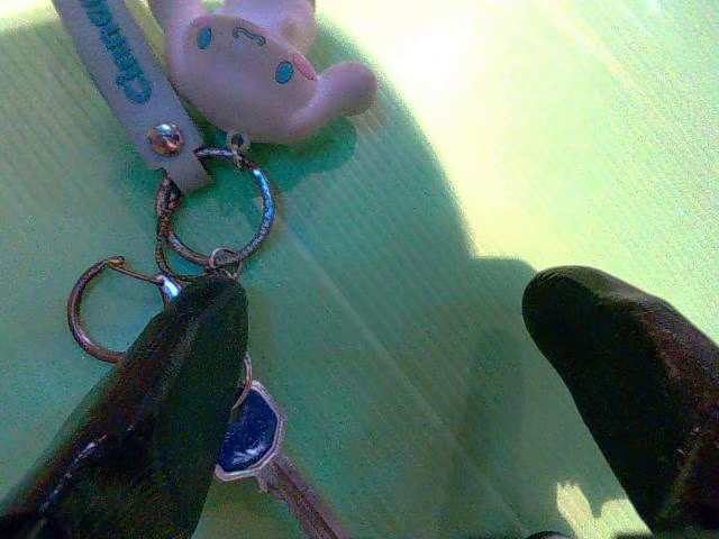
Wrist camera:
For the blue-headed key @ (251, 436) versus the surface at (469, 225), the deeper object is the surface at (469, 225).
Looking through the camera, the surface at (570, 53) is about 13.3 cm away.
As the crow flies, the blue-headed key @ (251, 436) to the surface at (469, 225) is 7.3 cm.
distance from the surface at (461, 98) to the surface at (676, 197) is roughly 6.8 cm
